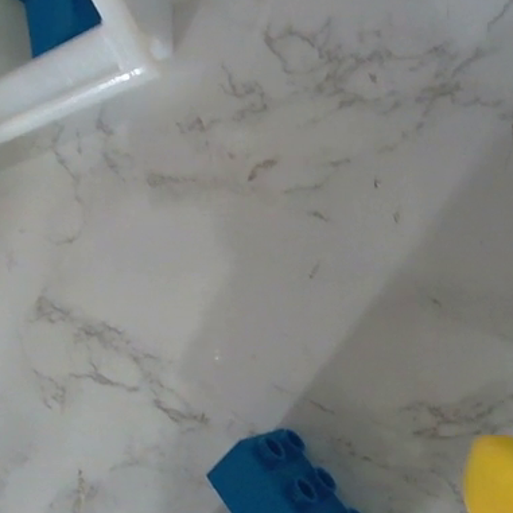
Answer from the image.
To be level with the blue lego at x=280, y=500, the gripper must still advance 4.6 cm.
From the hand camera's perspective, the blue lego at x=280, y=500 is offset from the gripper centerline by 6.4 cm down.
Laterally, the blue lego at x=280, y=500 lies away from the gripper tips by 2.3 cm to the right.
